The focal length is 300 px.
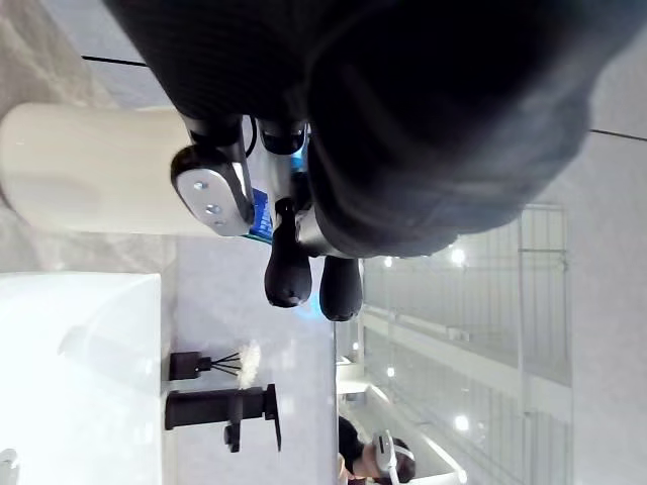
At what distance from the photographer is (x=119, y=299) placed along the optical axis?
400mm

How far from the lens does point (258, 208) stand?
21.7 centimetres

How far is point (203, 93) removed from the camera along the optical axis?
0.067m

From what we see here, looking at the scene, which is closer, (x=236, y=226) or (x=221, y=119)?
(x=221, y=119)

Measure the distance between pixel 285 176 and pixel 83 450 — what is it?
46.6 cm

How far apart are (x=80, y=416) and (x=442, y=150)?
1.658ft

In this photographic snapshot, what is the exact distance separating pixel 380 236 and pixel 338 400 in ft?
2.087

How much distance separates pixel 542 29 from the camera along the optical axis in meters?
0.036

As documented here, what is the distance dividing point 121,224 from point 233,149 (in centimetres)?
13.7

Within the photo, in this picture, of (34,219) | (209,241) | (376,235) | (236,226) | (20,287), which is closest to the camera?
(376,235)

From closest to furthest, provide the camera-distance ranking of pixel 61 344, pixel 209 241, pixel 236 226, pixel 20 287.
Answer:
pixel 236 226, pixel 20 287, pixel 61 344, pixel 209 241

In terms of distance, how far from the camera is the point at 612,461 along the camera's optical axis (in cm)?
77.5

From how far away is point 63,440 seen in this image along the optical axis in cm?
36.5

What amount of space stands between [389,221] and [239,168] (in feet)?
0.186

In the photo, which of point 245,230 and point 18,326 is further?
point 18,326

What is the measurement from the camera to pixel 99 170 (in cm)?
16.3

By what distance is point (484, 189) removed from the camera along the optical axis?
52mm

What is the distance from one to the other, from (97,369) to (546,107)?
0.499m

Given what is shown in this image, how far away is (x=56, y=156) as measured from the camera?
0.516ft

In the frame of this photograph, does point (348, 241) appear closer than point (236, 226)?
Yes

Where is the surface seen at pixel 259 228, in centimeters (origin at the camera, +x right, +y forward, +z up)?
(-5.1, 22.1, 1.8)

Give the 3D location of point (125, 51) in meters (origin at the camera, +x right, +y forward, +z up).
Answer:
(-0.356, 0.535, 0.355)

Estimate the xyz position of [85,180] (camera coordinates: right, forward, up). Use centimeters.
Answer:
(-12.9, 16.3, 3.9)
